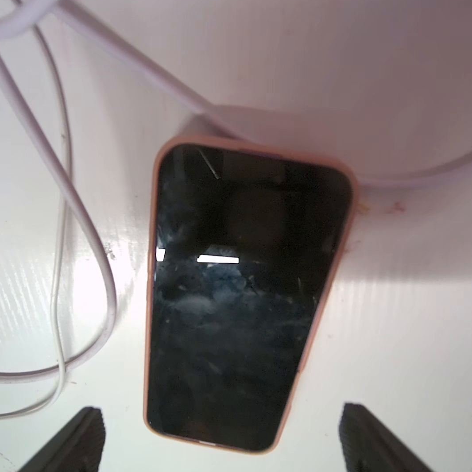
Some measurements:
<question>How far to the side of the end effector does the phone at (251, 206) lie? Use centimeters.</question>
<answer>Right by 1.1 cm</answer>
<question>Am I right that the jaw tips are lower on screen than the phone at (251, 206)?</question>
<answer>Yes</answer>
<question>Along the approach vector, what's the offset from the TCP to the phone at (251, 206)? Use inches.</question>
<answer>Approx. 1.8 in</answer>
